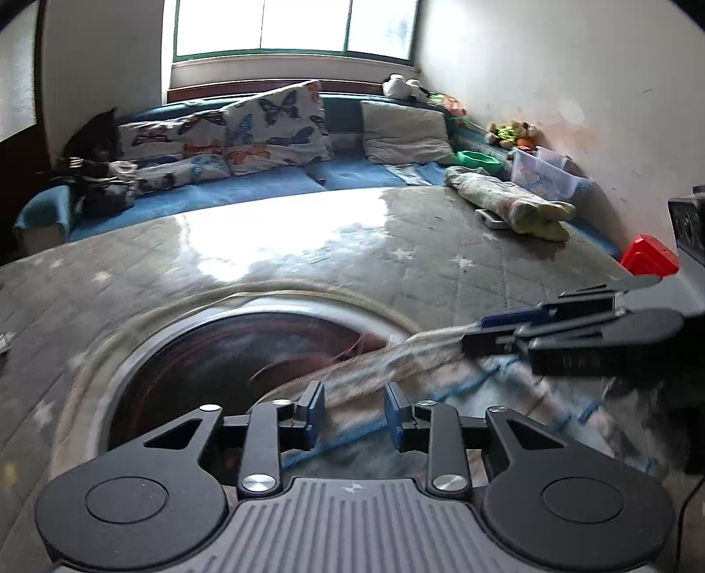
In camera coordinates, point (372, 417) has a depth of 166mm.
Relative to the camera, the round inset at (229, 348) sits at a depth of 230mm.
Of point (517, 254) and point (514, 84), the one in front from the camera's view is point (517, 254).
